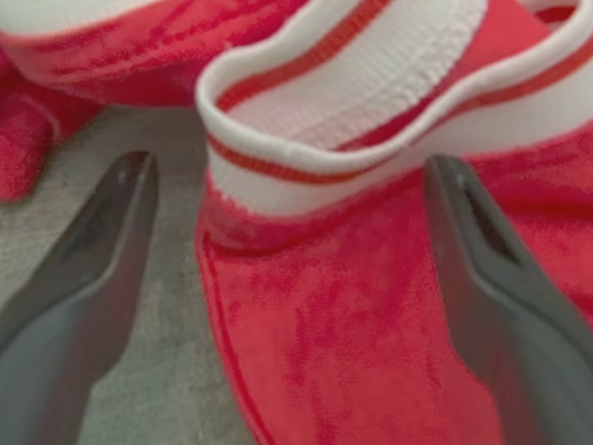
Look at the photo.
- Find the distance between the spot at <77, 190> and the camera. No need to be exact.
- 12 cm
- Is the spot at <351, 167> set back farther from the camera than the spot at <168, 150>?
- no
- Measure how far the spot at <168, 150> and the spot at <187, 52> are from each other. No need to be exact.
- 5 cm
